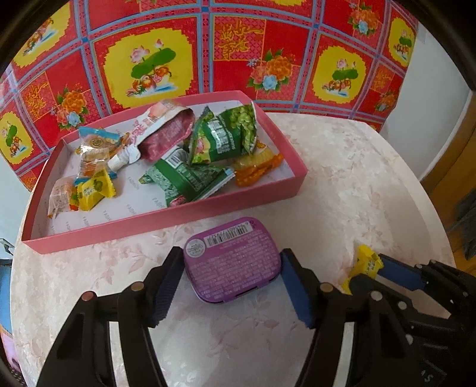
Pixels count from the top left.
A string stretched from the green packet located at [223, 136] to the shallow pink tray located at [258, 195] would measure 51 mm.
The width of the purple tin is 57 mm.
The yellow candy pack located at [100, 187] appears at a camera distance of 137 mm.
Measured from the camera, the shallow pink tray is 137 mm away.
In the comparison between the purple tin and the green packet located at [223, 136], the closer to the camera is the purple tin.
